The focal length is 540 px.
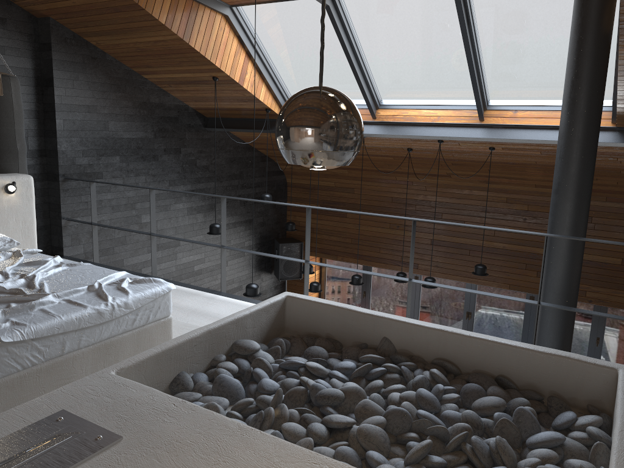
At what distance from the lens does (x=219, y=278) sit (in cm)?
872

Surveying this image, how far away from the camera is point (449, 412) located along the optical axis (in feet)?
7.32

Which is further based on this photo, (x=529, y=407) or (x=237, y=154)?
(x=237, y=154)

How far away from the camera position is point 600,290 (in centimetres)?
761

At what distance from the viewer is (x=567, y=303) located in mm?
4240

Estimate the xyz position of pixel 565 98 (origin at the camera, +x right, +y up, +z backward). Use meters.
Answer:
(1.91, 1.01, -4.07)

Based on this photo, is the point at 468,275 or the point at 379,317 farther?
the point at 468,275

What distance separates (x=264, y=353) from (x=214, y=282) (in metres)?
6.03

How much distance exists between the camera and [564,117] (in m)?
4.08

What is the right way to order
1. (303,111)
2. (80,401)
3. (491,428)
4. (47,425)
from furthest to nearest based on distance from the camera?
(491,428)
(80,401)
(47,425)
(303,111)

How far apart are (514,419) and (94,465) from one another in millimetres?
1567

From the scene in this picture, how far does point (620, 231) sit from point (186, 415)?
7256 mm

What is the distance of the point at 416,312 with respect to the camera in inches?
378

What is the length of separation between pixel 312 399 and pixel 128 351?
1202mm

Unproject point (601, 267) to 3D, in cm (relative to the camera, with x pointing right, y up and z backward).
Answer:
(405, -48, -756)

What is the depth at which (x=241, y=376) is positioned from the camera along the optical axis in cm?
266

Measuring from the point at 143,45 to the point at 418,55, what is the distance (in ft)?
9.86

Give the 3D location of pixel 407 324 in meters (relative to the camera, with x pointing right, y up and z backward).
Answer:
(0.50, -0.47, -2.80)

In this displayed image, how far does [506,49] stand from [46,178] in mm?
5164

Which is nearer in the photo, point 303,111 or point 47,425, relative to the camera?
point 303,111

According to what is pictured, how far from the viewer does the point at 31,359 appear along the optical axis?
246 cm

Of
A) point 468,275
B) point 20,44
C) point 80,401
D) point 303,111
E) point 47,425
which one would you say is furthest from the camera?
point 468,275

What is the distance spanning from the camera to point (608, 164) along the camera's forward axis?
6.32m
